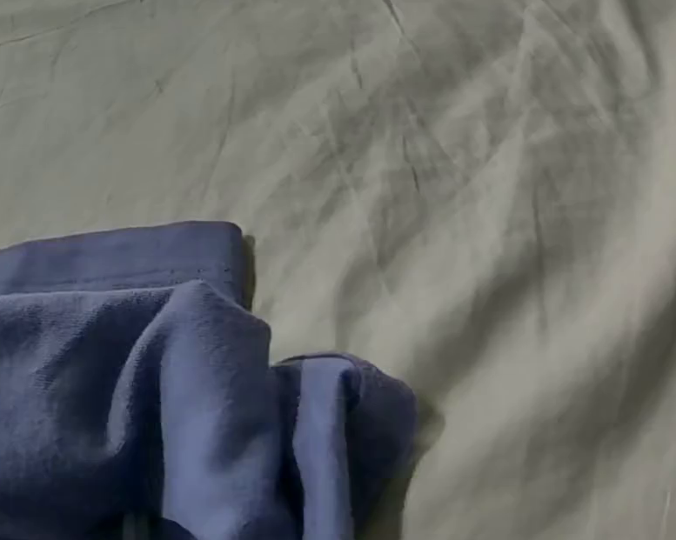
[INFO] camera depth of the spot at [317, 156] (centimetres): 16
[INFO] the spot at [348, 124] to the spot at [436, 193] dist (centimetres): 4
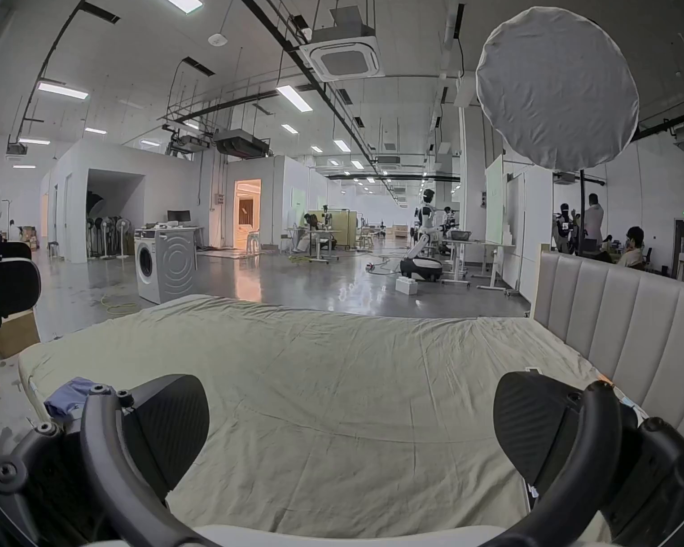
[INFO] camera depth of the spot at [398, 299] (centimetres): 322
[INFO] the spot at [304, 102] to the spot at [398, 299] dist (centimetres): 421
